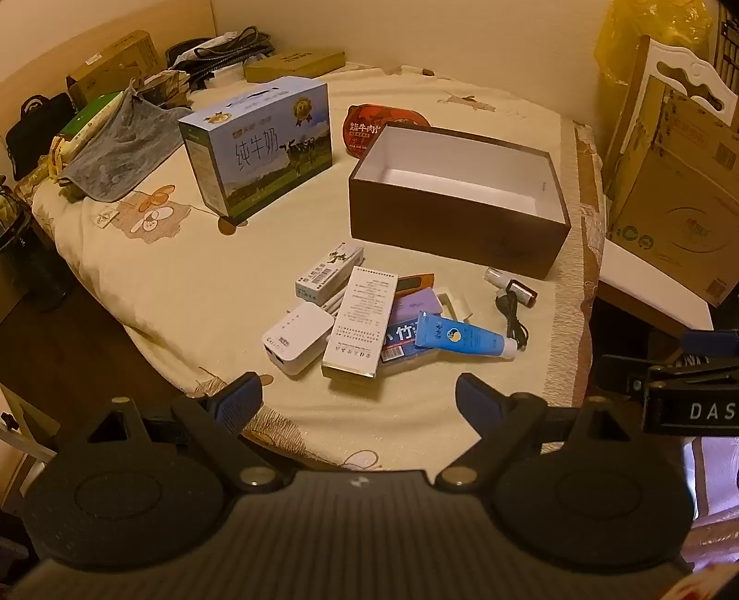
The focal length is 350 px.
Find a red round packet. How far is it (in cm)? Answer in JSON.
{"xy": [365, 125], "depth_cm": 70.6}
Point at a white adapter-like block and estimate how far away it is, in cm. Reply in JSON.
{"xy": [297, 339], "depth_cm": 40.7}
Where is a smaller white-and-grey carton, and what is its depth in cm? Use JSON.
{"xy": [330, 272], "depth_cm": 47.8}
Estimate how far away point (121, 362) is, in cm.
97.0
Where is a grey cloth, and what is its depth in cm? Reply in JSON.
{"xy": [115, 152], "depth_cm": 76.7}
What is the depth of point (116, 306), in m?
0.519
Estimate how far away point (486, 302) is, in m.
0.491
